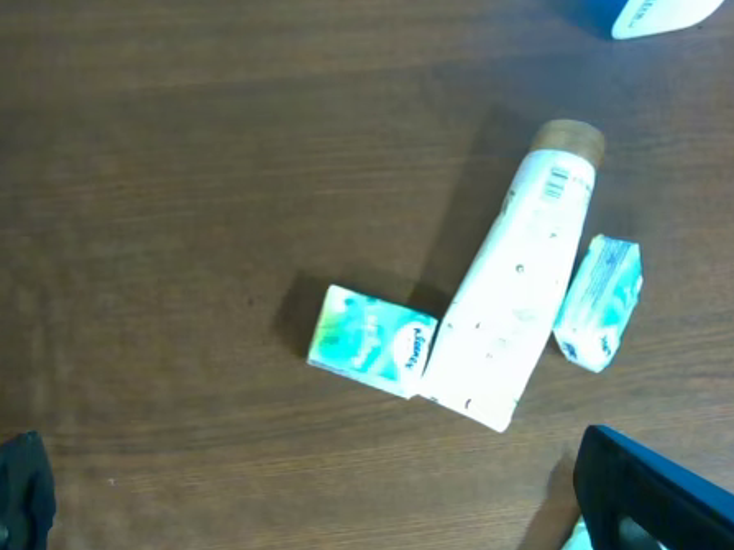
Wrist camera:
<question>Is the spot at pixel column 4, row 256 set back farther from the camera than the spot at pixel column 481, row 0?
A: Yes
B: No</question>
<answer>B</answer>
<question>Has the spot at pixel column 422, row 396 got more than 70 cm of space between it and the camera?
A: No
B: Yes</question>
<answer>A</answer>
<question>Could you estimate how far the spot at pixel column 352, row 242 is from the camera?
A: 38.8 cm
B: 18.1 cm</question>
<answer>A</answer>
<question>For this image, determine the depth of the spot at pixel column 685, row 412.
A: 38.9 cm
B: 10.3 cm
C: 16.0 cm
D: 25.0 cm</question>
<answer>A</answer>
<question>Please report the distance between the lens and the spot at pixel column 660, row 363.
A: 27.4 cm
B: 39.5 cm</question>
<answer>B</answer>
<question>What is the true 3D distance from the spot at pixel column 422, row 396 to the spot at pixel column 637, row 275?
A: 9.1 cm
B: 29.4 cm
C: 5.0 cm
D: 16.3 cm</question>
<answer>D</answer>
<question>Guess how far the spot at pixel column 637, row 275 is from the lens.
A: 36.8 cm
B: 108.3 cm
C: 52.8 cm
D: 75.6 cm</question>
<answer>A</answer>
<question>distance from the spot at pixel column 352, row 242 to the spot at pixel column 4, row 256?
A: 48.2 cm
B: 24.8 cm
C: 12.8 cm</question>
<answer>B</answer>
